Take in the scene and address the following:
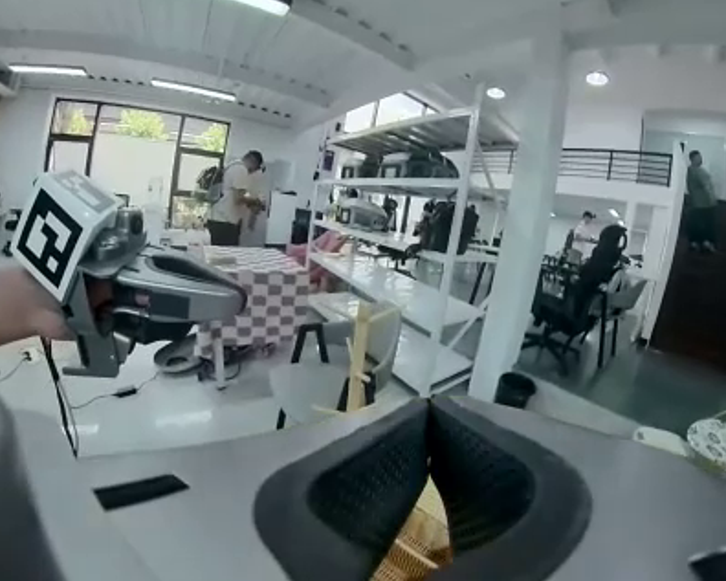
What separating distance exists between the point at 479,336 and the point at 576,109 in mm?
7020

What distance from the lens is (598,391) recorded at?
4.551 ft

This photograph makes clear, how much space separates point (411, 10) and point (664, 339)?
4.094 meters

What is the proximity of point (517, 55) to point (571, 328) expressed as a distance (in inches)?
83.77

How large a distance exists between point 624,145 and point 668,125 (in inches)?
48.50

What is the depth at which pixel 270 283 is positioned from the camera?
1.742m

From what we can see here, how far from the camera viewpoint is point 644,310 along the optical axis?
6.729 ft

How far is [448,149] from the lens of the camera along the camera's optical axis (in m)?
2.090

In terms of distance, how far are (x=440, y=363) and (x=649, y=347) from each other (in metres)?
2.395

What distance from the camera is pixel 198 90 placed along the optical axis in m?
3.117

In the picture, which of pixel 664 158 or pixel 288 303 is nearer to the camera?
pixel 288 303

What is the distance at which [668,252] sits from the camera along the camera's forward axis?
172.7 cm

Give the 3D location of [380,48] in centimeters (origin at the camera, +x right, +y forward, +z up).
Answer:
(4.1, 206.4, 225.8)

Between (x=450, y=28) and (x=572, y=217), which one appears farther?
(x=572, y=217)

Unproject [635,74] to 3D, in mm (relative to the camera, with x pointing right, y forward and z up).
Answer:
(5022, 2677, 4186)

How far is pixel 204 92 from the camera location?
317.5 cm

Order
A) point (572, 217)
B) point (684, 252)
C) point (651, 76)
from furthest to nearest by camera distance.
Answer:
point (572, 217) → point (651, 76) → point (684, 252)

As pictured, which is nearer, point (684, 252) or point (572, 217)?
point (684, 252)

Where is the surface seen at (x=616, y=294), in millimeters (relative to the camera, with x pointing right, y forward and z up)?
(1921, 1568, -83)

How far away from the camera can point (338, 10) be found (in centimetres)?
172.7

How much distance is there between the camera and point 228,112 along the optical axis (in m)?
4.755

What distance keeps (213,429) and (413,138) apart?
7.840 feet

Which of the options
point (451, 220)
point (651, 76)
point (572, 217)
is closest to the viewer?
point (451, 220)
